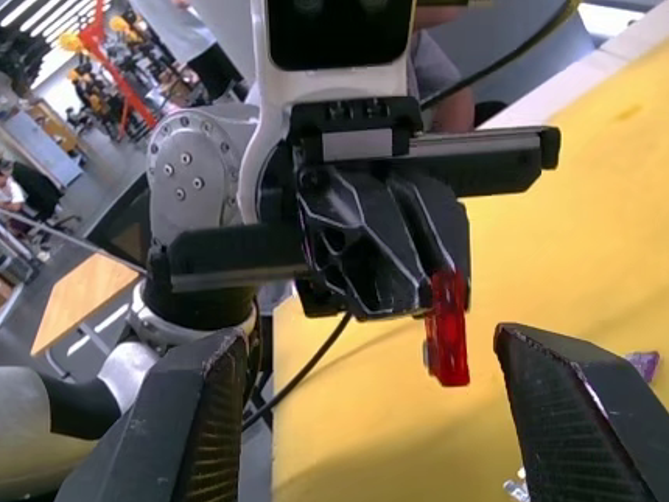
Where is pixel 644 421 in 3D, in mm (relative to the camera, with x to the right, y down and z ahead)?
(34, 19, 66)

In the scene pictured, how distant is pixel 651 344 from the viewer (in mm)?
313

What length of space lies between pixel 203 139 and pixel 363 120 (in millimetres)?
106

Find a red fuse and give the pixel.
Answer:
(445,331)

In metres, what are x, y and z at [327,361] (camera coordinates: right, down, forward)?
(-0.006, 0.088, 0.472)

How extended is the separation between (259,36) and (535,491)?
138 mm

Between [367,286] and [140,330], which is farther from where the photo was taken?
[140,330]

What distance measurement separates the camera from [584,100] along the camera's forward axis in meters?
0.583

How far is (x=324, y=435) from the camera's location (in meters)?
0.408

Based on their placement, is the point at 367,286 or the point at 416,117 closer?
the point at 367,286

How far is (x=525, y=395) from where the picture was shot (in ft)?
0.300

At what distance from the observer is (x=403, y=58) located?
0.600ft

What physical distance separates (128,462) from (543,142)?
15.8cm

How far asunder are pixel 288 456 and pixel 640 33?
21.29 inches

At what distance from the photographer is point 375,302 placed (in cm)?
12.0

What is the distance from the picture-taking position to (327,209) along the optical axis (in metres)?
0.147

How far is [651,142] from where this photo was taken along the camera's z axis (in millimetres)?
459

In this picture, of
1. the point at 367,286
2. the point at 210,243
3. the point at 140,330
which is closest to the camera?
the point at 367,286
